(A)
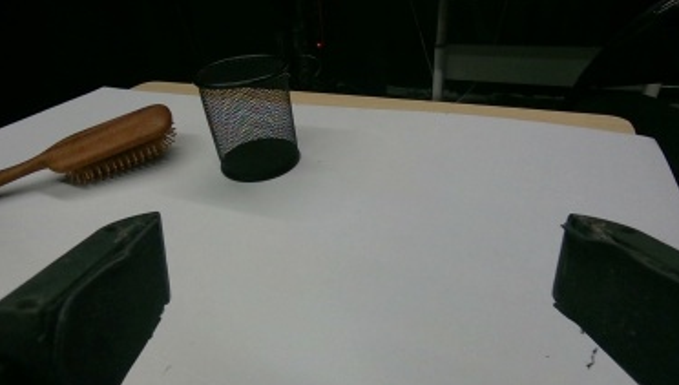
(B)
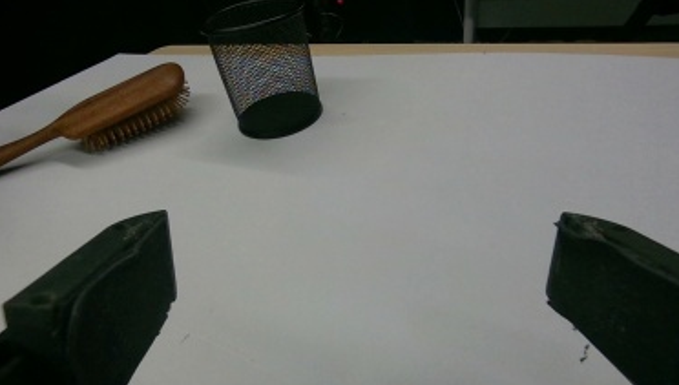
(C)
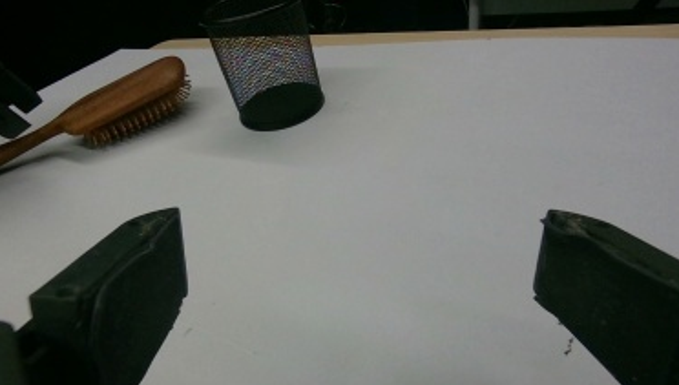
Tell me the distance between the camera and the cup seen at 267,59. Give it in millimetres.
312
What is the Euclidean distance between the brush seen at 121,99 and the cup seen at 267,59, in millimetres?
159
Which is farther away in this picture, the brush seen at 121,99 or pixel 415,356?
brush seen at 121,99
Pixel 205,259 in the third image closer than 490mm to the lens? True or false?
true
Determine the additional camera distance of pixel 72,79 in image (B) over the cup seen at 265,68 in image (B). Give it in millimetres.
277
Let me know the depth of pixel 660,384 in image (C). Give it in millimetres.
66
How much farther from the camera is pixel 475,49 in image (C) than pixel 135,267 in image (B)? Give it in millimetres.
337
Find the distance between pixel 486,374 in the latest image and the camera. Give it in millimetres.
162
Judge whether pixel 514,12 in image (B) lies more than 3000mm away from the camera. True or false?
false
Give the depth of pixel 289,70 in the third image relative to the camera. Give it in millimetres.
323
